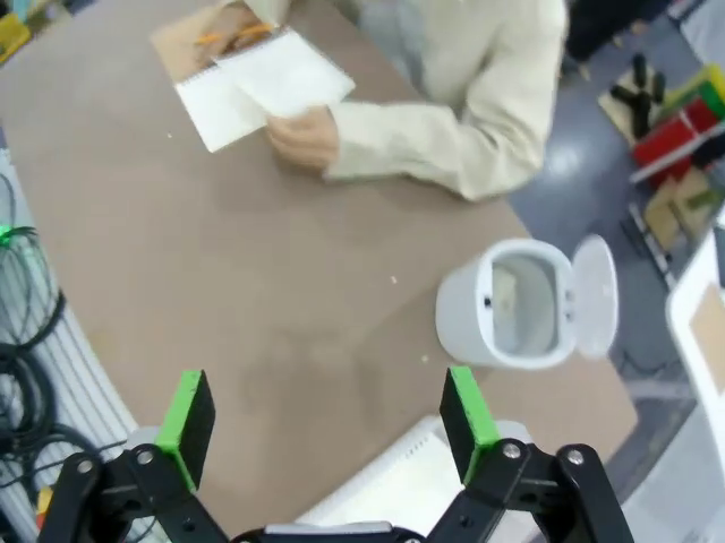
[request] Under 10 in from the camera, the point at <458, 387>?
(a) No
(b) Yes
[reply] b
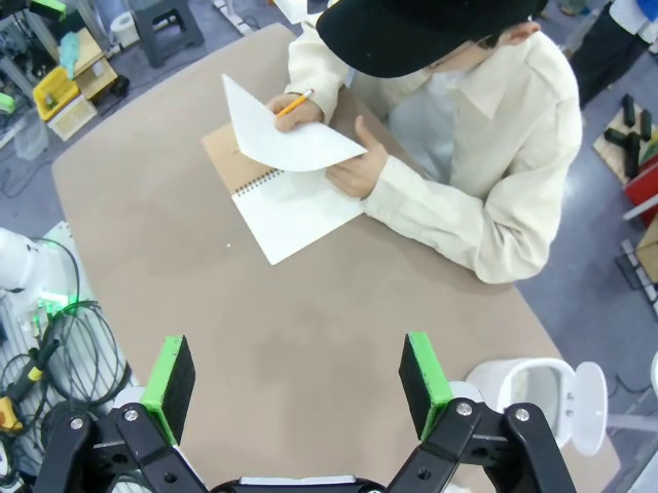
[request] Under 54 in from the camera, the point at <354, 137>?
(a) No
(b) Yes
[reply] b
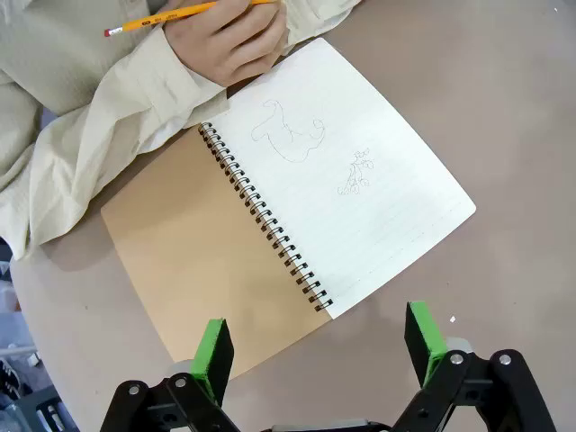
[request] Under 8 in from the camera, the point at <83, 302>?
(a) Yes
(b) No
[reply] b
